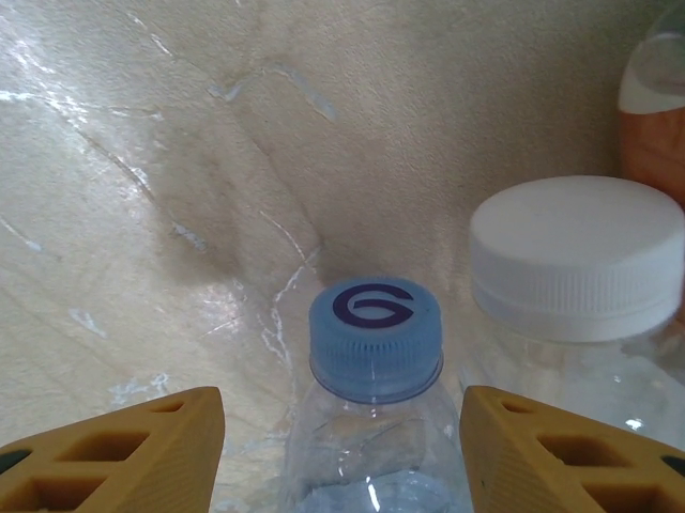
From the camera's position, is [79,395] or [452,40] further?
[79,395]

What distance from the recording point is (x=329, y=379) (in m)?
0.095

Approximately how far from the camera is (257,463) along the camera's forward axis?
0.499ft

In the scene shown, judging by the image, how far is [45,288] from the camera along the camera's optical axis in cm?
10.8

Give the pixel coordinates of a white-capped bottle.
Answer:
(578, 257)

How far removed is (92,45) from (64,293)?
6.2cm

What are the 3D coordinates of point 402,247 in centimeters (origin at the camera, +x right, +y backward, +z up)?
(1.8, -12.1, 0.2)

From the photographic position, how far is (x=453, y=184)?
0.377 feet

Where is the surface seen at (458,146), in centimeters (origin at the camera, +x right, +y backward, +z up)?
(3.1, -11.0, 2.8)

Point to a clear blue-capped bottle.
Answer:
[376, 340]

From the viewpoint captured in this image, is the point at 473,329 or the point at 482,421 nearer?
the point at 482,421

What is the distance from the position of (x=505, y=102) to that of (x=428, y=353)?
6.6 centimetres

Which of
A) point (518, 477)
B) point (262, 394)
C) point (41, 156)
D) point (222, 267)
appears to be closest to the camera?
point (518, 477)

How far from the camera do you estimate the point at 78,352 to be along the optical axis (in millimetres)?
118

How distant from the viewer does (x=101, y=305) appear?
11.3cm

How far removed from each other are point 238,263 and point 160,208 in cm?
2.4

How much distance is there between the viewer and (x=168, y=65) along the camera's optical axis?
9.0cm

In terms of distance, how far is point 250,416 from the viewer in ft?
0.463
